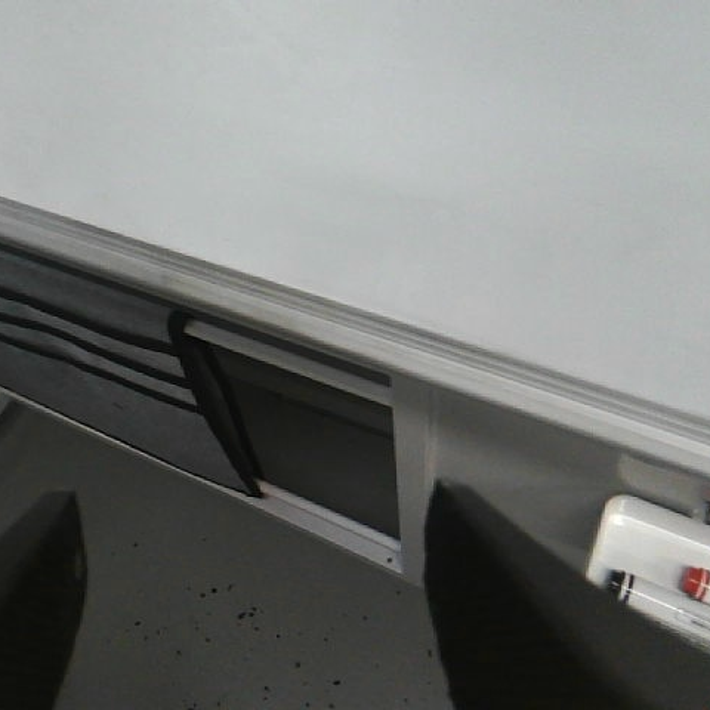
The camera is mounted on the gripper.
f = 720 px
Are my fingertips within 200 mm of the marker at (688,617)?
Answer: nope
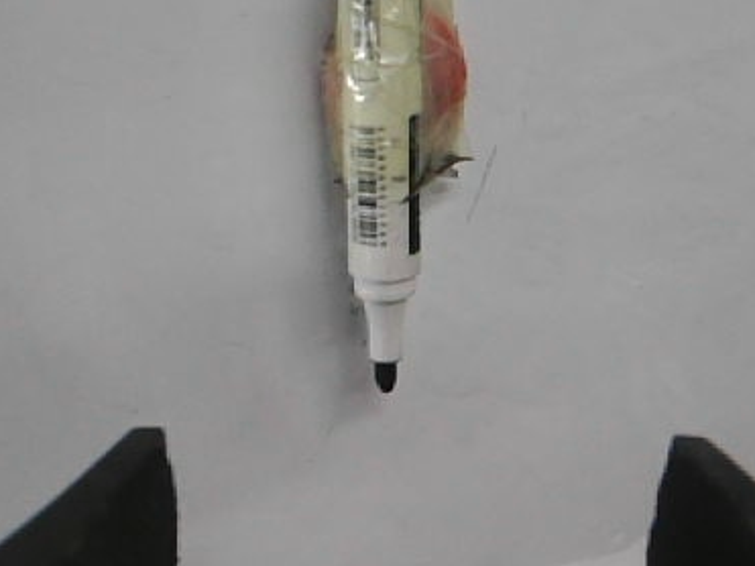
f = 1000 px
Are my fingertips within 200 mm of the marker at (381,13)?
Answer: yep
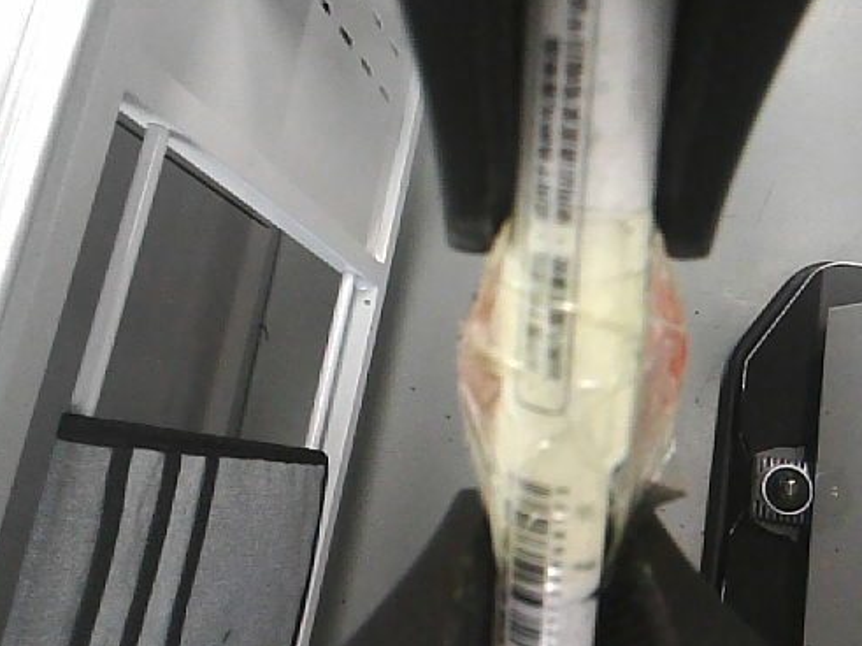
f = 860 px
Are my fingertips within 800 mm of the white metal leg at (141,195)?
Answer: yep
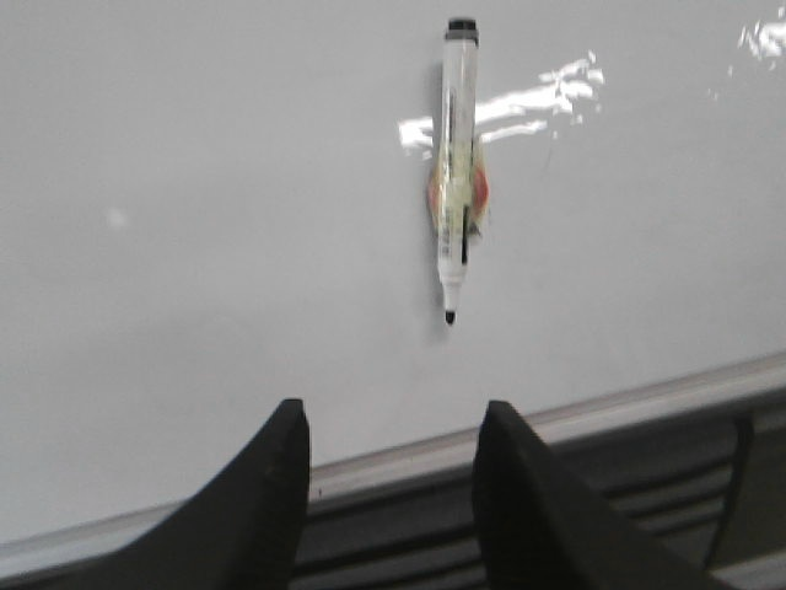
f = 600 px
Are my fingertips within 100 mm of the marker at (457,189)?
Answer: nope
